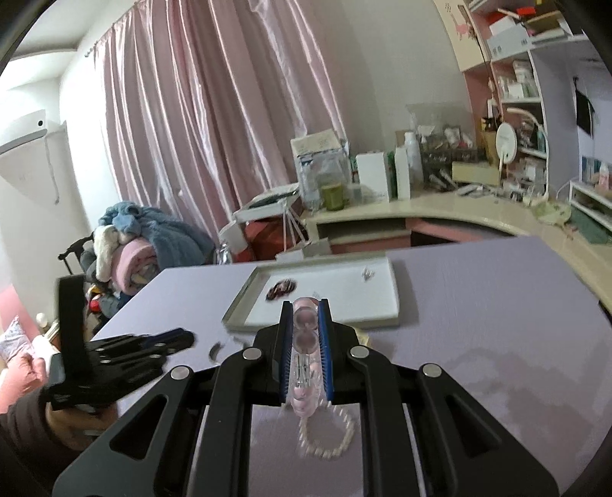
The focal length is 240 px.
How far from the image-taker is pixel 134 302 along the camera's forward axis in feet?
1.92

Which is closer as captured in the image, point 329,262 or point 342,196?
point 329,262

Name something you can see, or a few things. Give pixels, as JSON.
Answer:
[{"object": "pink bead bracelet", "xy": [305, 344]}, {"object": "pearl bracelet", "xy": [329, 436]}]

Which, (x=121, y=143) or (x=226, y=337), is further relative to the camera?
(x=121, y=143)

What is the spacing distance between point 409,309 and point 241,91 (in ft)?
3.78

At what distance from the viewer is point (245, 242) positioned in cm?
88.9

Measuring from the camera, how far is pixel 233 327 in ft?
1.25

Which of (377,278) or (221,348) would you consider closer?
(221,348)

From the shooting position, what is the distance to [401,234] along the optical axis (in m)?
0.82

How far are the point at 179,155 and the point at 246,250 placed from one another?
766 mm

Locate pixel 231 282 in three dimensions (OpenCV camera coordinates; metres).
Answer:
(-0.183, 0.084, 0.566)

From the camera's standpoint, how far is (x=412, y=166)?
2.994 feet

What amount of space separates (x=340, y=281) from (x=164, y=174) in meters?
1.36

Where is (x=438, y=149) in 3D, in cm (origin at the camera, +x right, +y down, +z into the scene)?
(59.7, -44.6, 87.2)

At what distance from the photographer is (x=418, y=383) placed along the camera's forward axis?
0.06 meters

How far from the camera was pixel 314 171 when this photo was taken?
85.9 cm

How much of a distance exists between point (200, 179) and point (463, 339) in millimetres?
1333

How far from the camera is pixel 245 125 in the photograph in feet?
3.60
